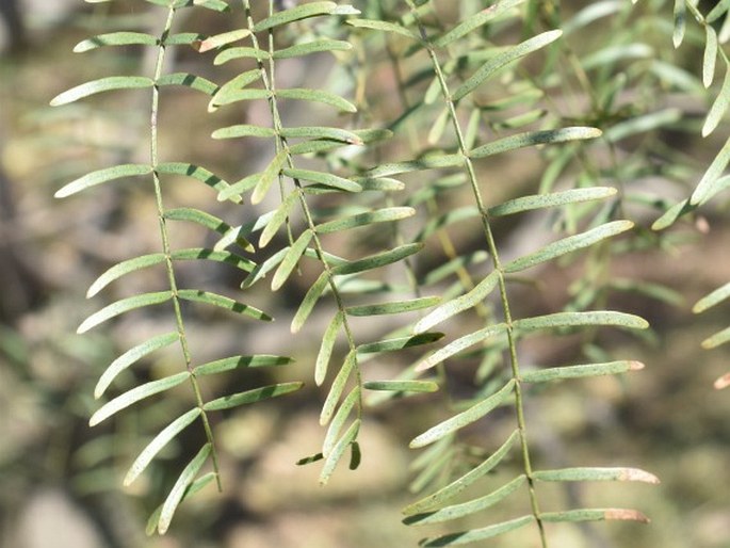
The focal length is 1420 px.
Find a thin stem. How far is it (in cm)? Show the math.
Position in the image: (166, 250)
Edge pixels: (171, 6), (222, 488)
Size in the image = sqrt((222 - 171)**2 + (488 - 6)**2) = 485 px
Real size ~ 8.3 cm
Depth = focal length * real size / size in the image = 1420 * 8.3 / 485 = 24.3 cm
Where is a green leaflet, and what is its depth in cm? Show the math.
Position in the image: (581, 321)
Edge pixels: (514, 322), (645, 320)
Size in the image = sqrt((645 - 514)**2 + (322 - 320)**2) = 131 px
Real size ~ 2.2 cm
Depth = focal length * real size / size in the image = 1420 * 2.2 / 131 = 23.8 cm
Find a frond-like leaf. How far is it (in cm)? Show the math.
Position in the image: (464, 417)
Edge pixels: (411, 447), (514, 387)
Size in the image = sqrt((514 - 411)**2 + (447 - 387)**2) = 119 px
Real size ~ 2.0 cm
Depth = focal length * real size / size in the image = 1420 * 2.0 / 119 = 23.9 cm
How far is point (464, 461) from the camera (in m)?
0.315
